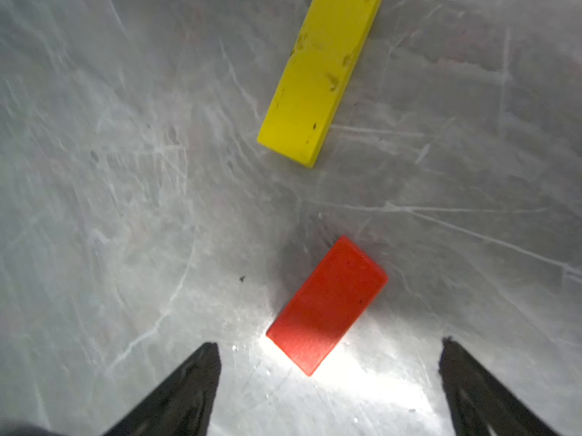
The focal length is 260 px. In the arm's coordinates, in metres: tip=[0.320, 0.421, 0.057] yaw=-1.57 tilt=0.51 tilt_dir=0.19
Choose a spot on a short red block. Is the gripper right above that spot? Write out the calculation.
Short red block: pixel (327, 305)
Where the gripper would land: (326, 330)
Gap right in the picture ≈ 0.001 m
Gap up in the picture ≈ 0.011 m
Picture right, in the arm's axes = (cos(yaw), sin(yaw)) = (cos(-1.57), sin(-1.57)) = (0.001, -1.000)
Picture up, in the arm's axes = (-sin(yaw), cos(yaw)) = (1.000, 0.001)
Move = gap right × picture right + gap up × picture up = 0.001 × (0.001, -1.000) + 0.011 × (1.000, 0.001) = (0.011, -0.001) m
Target = tip + move = (0.320, 0.421) + (0.011, -0.001) = (0.331, 0.420) m
Distance to move = √(0.011² + (-0.001)²) = 0.011 m
Lined up (within 0.02 m)? 0.011 < 0.02, so yes
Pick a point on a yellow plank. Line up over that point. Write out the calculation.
Yellow plank: pixel (319, 73)
Where the gripper would land: (326, 330)
Gap right in the picture ≈ -0.003 m
Gap up in the picture ≈ 0.114 m
Picture right, in the arm's axes = (cos(yaw), sin(yaw)) = (cos(-1.57), sin(-1.57)) = (0.001, -1.000)
Picture up, in the arm's axes = (-sin(yaw), cos(yaw)) = (1.000, 0.001)
Move = gap right × picture right + gap up × picture up = -0.003 × (0.001, -1.000) + 0.114 × (1.000, 0.001) = (0.114, 0.003) m
Target = tip + move = (0.320, 0.421) + (0.114, 0.003) = (0.434, 0.424) m
Distance to move = √(0.114² + 0.003²) = 0.114 m
Lined up before moving (within 0.02 m)? 0.114 ≥ 0.02, so no
